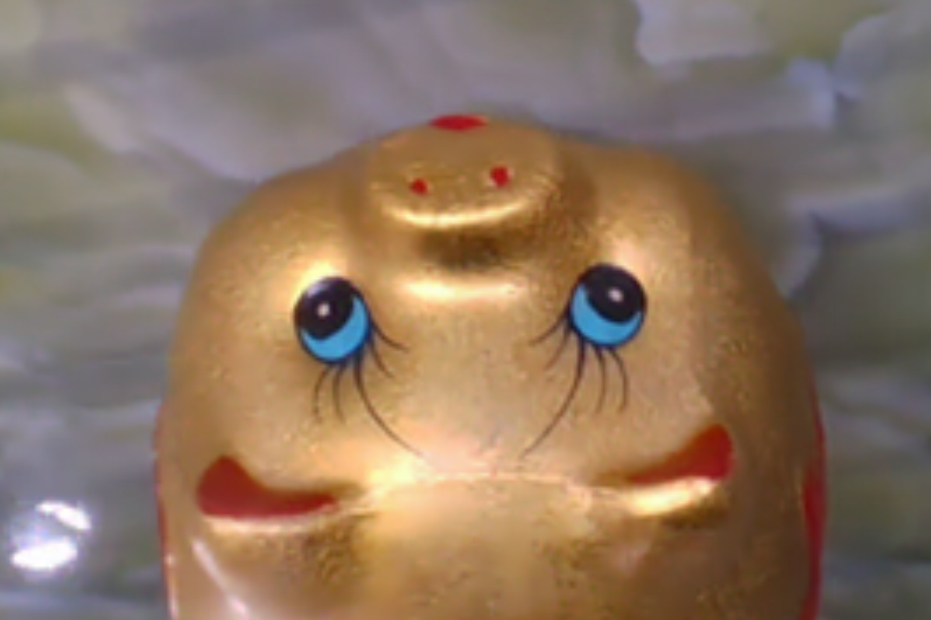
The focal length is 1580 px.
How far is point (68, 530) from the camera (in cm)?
40.7
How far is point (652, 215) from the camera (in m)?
0.267
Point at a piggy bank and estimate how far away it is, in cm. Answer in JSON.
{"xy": [491, 432], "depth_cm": 24.9}
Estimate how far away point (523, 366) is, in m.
0.252
